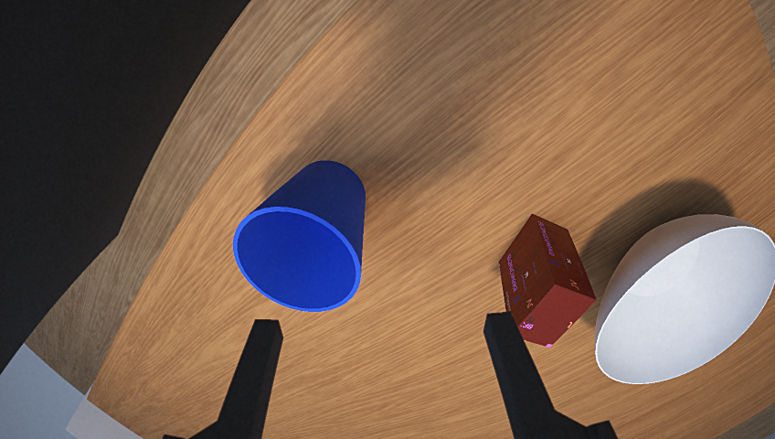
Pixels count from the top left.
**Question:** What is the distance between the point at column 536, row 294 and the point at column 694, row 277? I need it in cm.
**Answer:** 21.1 cm

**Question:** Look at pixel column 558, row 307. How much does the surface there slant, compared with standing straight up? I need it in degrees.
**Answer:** 90°

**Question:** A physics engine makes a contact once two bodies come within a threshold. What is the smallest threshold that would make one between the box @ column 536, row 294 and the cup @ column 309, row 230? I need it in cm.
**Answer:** 11.1 cm

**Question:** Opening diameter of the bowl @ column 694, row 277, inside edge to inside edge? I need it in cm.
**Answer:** 17.9 cm

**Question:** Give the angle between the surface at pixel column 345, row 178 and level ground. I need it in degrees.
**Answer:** 82°

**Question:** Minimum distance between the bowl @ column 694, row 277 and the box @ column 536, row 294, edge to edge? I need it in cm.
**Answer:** 2.2 cm

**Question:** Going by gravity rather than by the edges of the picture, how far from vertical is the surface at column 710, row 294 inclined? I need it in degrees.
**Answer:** 38°

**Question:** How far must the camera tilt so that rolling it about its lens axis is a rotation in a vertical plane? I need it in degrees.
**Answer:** 56°

